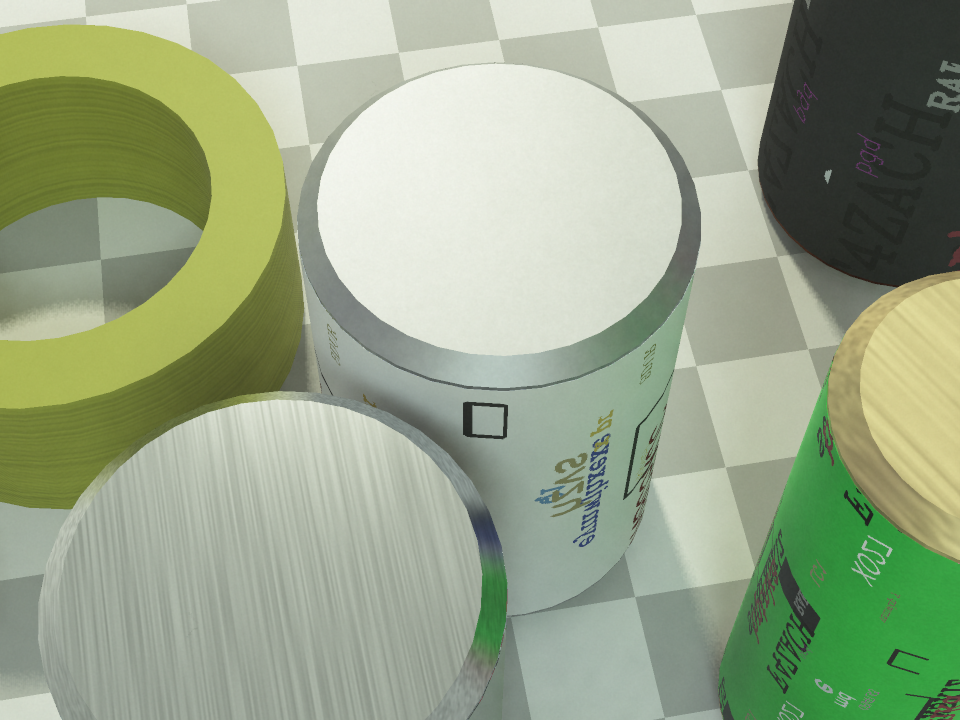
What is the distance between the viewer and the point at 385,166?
0.290 meters

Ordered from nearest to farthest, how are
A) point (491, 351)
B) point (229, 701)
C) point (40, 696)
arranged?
point (229, 701), point (491, 351), point (40, 696)

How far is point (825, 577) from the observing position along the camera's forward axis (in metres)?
0.259

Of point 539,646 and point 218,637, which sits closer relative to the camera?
point 218,637

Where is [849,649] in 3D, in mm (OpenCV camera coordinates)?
(63, 49, 267)

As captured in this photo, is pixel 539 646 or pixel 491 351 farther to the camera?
pixel 539 646

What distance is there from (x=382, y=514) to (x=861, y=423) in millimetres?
76

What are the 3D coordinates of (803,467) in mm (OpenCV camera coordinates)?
(53, 18, 258)

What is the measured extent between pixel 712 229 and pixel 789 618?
160 mm

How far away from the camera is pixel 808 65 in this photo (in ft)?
1.213

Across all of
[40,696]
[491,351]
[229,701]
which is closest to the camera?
[229,701]

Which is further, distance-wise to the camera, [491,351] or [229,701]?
[491,351]

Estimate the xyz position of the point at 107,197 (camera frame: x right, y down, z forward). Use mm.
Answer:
(-100, -44, 424)

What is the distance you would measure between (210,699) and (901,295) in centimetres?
12.3

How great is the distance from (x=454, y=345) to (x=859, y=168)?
147 millimetres

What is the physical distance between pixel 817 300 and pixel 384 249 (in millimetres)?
164

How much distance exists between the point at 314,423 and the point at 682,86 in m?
0.220

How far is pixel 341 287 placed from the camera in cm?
27.7

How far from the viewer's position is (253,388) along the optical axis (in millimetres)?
376

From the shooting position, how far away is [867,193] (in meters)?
0.379

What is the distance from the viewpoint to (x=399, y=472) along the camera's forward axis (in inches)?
10.11

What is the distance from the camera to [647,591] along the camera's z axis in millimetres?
365

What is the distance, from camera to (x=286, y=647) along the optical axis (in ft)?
0.791
